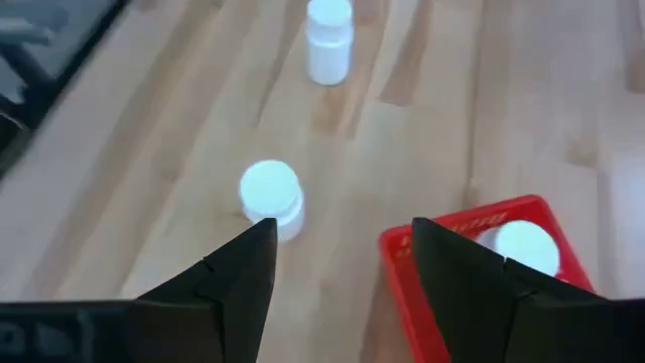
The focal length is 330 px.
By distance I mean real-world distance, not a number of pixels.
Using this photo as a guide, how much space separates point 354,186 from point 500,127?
0.146 m

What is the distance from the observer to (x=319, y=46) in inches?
10.73

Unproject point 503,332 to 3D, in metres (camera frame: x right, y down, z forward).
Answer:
(0.036, 0.030, 0.064)

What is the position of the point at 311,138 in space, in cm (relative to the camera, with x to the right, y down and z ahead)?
(-0.8, -3.6, 28.8)

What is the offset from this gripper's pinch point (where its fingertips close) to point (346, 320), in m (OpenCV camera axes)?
(0.008, 0.081, 0.123)

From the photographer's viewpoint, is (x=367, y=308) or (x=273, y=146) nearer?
(x=367, y=308)

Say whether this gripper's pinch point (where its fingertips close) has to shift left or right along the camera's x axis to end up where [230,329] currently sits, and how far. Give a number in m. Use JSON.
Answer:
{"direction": "left", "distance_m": 0.028}

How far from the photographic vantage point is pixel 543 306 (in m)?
0.056

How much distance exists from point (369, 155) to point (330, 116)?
52mm

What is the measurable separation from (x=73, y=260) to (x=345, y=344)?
0.212 meters

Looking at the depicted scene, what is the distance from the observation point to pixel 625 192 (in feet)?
0.890

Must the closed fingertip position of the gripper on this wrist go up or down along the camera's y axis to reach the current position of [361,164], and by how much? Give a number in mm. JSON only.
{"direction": "up", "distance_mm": 31}

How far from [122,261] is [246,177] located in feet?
0.432

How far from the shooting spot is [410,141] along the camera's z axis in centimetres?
28.8

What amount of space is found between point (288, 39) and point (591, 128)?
29.6 cm

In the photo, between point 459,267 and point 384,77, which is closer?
point 459,267

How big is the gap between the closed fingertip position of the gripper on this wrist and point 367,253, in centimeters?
14.8

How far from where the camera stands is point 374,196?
0.879 feet

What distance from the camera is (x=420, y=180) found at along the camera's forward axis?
0.897 feet

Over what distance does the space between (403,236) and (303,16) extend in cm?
26.1

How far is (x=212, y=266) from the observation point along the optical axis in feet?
0.232

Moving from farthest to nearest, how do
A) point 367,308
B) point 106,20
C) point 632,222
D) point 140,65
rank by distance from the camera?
point 106,20 → point 140,65 → point 632,222 → point 367,308

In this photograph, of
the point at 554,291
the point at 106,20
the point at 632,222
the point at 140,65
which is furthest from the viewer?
the point at 106,20

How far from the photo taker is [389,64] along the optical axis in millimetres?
322

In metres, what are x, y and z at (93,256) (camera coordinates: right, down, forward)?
(-0.173, 0.059, 0.247)

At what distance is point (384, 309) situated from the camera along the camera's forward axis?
0.235 metres

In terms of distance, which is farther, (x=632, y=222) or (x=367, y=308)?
(x=632, y=222)
